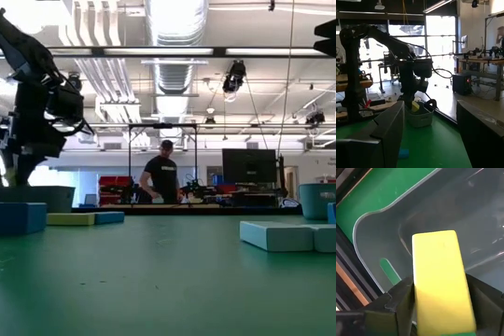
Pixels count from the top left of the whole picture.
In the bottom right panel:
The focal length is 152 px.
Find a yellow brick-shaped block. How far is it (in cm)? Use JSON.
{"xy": [441, 277], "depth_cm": 8.6}
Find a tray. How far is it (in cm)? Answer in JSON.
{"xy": [486, 238], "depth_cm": 15.5}
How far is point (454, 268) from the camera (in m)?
0.088
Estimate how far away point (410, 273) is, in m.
0.184
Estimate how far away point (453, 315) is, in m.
0.079
